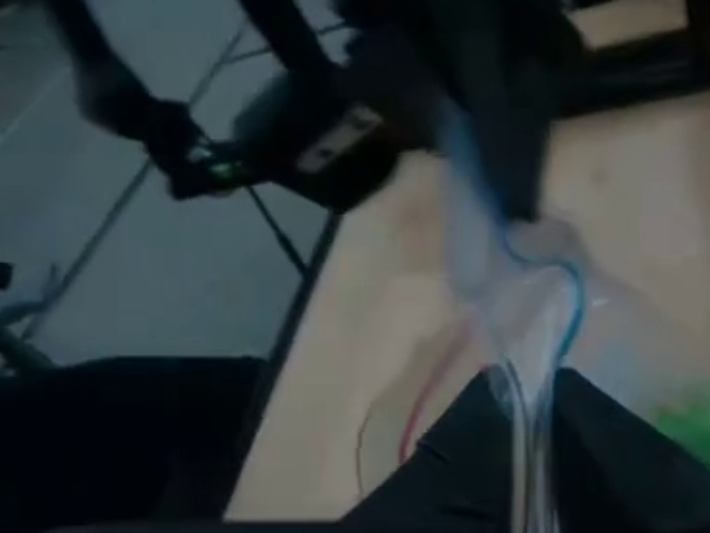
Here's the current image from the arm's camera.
distant one of the point at (292, 375), the point at (612, 483)	the point at (292, 375)
sensor-to-point at (93, 329) distance	2.23 metres
the point at (16, 66) to the point at (37, 217) depth separation	2.09 metres
the point at (93, 329) / the point at (612, 483) distance	2.34 metres
